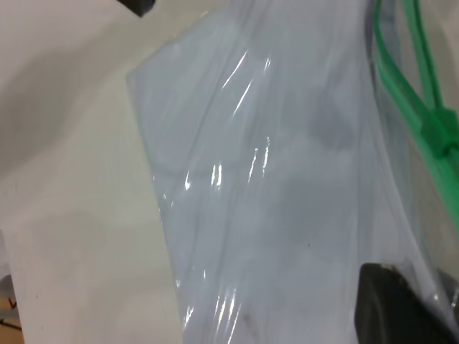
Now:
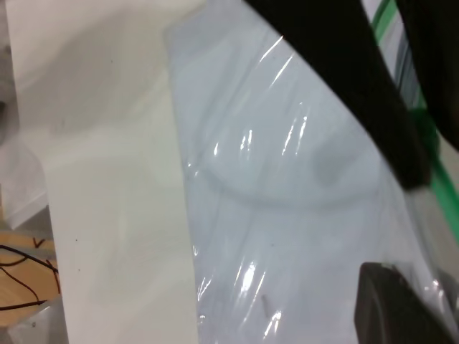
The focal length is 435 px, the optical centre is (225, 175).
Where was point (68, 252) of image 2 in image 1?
[31, 311]
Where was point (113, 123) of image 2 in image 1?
[67, 178]
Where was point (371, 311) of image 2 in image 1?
on the gripper
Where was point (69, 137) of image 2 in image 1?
[26, 196]
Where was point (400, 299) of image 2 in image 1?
on the gripper
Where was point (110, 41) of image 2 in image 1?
[60, 100]
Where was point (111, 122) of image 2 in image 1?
[65, 176]
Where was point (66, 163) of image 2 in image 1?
[24, 222]
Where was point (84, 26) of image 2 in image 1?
[34, 88]
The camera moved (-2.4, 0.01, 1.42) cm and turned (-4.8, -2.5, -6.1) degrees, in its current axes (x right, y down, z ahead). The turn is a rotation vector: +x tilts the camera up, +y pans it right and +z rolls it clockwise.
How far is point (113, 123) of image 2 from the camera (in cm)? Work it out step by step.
Match in image 1: (67, 178)
Lens distortion: small
Corrected for the turn = (67, 178) rotated by (4.8, 2.5, 6.1) degrees = (90, 126)
Shift in x = 90 - 113 = -23 px
Pixels from centre = 90 - 225 = -135 px
Depth = (focal length * move right - pixels from centre * move ahead) / shift = (435 * (-2.4) - (-135) * 1.42) / (-23) = (-1044 - (-191.7)) / (-23) = -852.3 / (-23) = 37.1 cm
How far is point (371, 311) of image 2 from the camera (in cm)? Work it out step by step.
Match in image 1: it moves with the camera, so can't triangulate
Depth by eye: about 10.0 cm
